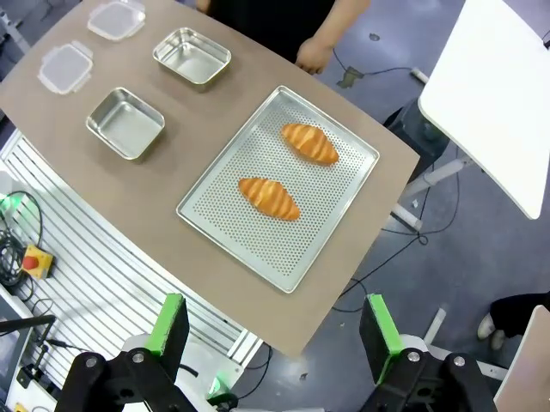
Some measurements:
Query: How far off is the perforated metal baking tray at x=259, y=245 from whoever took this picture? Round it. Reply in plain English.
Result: In camera coordinates, the perforated metal baking tray at x=259, y=245 has a depth of 0.67 m.
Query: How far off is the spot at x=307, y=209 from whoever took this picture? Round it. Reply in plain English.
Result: In camera coordinates, the spot at x=307, y=209 has a depth of 0.69 m.
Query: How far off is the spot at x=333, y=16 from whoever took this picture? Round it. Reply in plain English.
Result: In camera coordinates, the spot at x=333, y=16 has a depth of 0.67 m.
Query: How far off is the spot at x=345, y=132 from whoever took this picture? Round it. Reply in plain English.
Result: In camera coordinates, the spot at x=345, y=132 has a depth of 0.74 m.
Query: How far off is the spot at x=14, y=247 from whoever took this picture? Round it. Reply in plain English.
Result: In camera coordinates, the spot at x=14, y=247 has a depth of 0.68 m.
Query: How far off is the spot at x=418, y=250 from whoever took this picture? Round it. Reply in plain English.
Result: In camera coordinates, the spot at x=418, y=250 has a depth of 1.66 m.
